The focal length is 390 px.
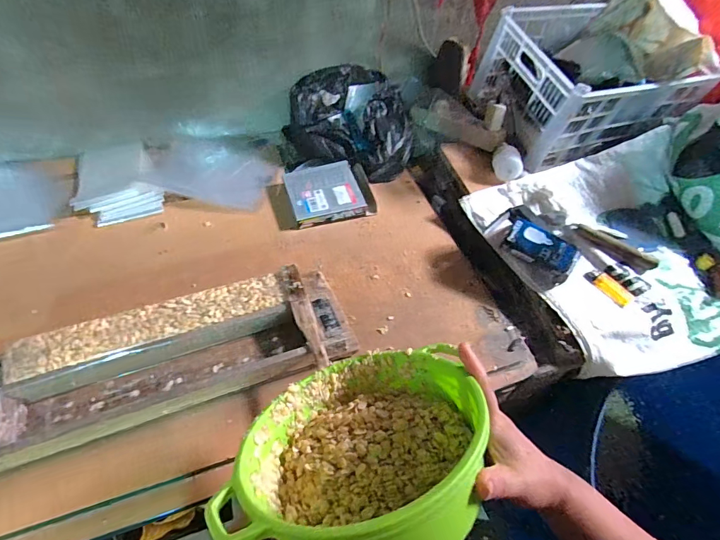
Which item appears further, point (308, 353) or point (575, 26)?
point (575, 26)

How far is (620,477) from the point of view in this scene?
3.971ft

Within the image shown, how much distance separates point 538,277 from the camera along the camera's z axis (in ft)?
2.155

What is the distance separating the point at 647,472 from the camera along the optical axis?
3.718 feet

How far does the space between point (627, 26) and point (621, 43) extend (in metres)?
0.030

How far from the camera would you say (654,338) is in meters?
0.659

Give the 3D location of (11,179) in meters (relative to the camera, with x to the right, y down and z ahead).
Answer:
(-0.671, -0.173, 0.762)

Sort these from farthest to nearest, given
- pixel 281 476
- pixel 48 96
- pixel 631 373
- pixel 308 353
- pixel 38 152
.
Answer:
pixel 38 152
pixel 48 96
pixel 631 373
pixel 308 353
pixel 281 476

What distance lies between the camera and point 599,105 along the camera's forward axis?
0.737 meters

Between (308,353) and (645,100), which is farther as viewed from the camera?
(645,100)

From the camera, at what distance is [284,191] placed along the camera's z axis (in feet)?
2.644

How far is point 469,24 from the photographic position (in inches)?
32.47

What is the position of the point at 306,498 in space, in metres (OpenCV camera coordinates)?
(-0.047, 0.203, 0.343)

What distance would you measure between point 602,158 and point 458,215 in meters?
0.346

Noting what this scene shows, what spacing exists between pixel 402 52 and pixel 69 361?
0.841 metres

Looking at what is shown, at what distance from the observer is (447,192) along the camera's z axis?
0.820 meters

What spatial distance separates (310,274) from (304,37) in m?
0.484

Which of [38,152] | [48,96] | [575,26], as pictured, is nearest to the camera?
[48,96]

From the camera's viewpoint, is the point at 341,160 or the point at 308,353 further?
the point at 341,160

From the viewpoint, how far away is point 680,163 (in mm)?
763

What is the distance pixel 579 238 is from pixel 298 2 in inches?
26.66

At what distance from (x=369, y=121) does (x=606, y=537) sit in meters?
0.781

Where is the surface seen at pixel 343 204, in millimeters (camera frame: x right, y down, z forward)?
(-32, -127, 764)
